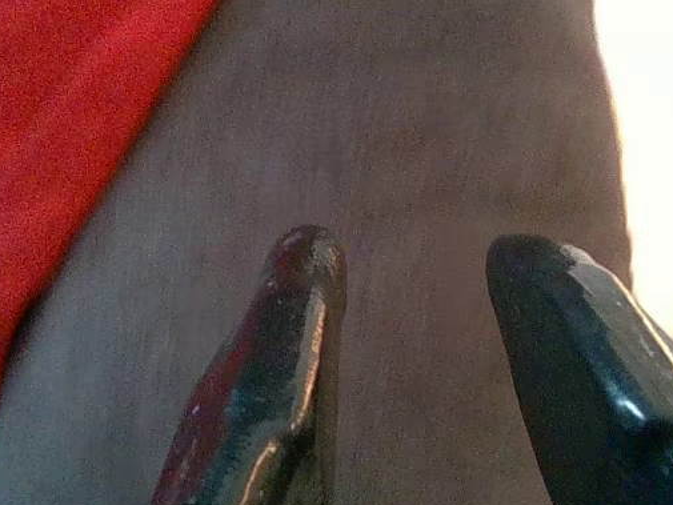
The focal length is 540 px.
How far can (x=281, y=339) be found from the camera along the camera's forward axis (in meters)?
0.065

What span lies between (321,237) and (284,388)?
0.038m

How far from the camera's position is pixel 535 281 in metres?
0.074

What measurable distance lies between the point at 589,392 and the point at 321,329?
32 millimetres

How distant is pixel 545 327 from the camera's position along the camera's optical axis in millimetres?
70

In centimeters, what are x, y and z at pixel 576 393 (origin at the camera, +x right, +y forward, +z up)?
(2.9, 6.4, -1.7)

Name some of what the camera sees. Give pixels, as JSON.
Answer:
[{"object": "pillow", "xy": [45, 100]}]

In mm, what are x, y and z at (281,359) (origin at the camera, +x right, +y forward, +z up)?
(-6, 62, -12)

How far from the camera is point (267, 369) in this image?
6.1 cm

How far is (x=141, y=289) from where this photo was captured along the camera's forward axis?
17.7 centimetres

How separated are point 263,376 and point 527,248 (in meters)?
0.046

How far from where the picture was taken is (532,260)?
78mm

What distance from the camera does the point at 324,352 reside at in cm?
6.6

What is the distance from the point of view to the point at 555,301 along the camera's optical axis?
69 mm

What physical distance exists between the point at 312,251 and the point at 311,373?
2.7 centimetres
